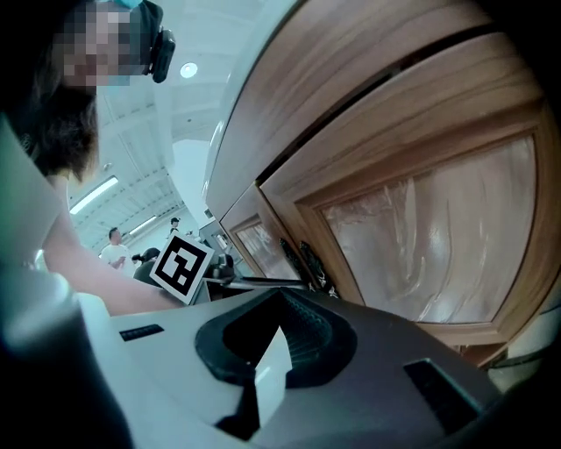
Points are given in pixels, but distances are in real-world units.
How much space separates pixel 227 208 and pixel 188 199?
309.3cm

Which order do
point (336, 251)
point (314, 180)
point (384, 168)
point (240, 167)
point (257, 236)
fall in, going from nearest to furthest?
point (384, 168) < point (314, 180) < point (336, 251) < point (240, 167) < point (257, 236)

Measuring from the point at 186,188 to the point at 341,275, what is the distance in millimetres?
3485

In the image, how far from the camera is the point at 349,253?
4.56 inches

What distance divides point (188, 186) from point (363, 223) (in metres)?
3.592

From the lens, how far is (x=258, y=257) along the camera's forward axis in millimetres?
320

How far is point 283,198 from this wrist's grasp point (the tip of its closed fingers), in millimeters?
85

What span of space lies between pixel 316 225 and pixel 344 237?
0.029 meters

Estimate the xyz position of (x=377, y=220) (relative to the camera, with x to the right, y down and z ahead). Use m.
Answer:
(0.071, -0.002, 0.084)

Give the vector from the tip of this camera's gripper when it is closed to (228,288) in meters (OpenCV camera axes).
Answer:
(-0.049, 0.017, 0.024)

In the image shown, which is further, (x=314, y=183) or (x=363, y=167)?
(x=314, y=183)

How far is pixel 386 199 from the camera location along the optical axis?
73 millimetres

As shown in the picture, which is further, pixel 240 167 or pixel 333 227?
pixel 240 167

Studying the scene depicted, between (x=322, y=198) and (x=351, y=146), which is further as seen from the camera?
(x=322, y=198)

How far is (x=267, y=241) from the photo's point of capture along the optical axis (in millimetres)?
223

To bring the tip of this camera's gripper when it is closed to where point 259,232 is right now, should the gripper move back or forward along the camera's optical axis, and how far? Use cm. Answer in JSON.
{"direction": "forward", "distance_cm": 12.1}

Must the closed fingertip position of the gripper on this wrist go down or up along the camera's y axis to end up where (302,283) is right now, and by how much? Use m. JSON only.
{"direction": "down", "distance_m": 0.029}

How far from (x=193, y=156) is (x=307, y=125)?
4.397 meters

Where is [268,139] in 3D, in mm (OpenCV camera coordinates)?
(-10, -74, 105)

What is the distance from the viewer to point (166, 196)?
3.757m

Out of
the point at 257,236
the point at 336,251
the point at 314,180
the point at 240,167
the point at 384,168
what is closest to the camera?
the point at 384,168

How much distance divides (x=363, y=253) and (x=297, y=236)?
0.072m

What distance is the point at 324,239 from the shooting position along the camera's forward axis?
12.7 cm

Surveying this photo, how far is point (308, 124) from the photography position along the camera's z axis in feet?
0.251

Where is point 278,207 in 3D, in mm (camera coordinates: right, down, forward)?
(-2, -18, 149)

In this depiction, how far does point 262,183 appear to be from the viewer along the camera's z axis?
0.484 ft

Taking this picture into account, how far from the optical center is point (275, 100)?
0.078 meters
